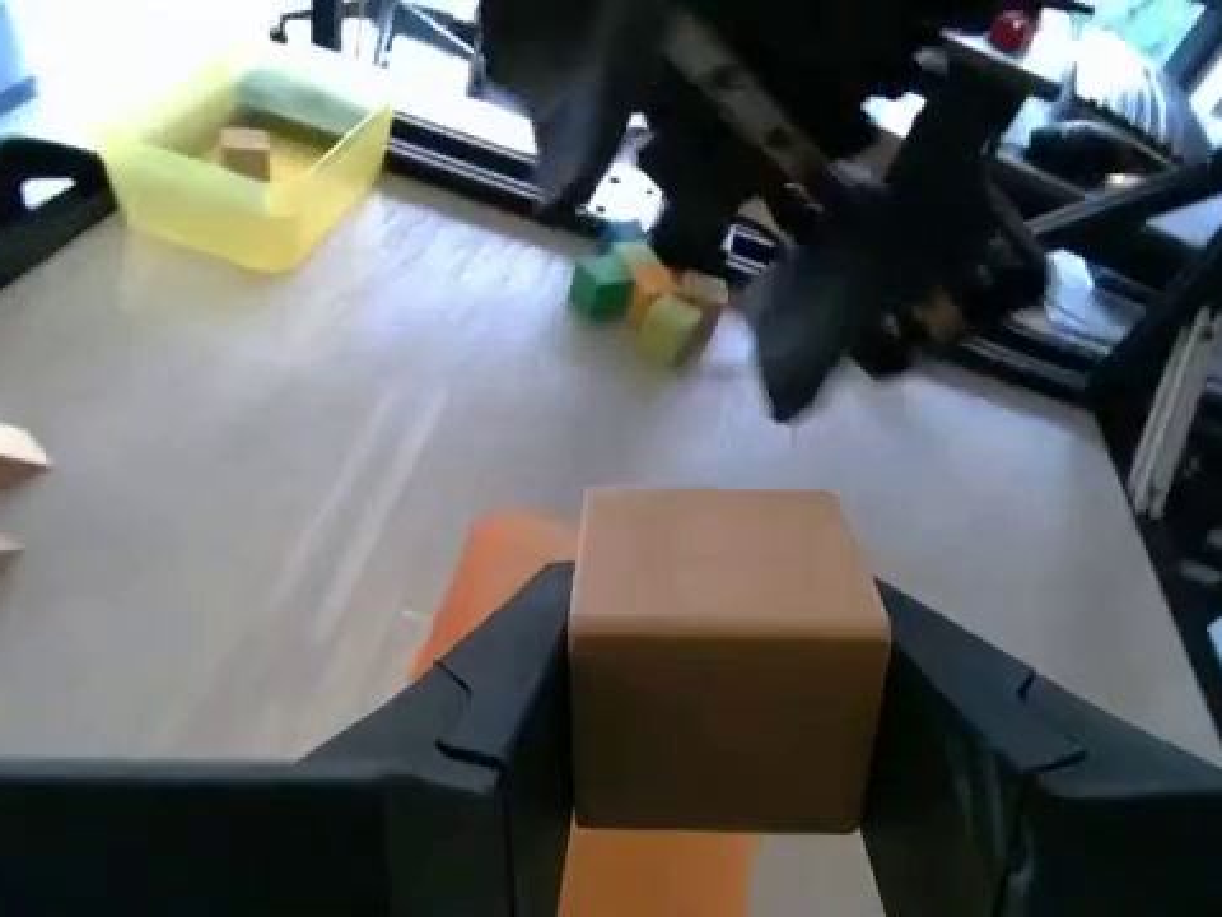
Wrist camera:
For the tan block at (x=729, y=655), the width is 3 cm.
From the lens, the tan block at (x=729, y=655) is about 8 cm away.
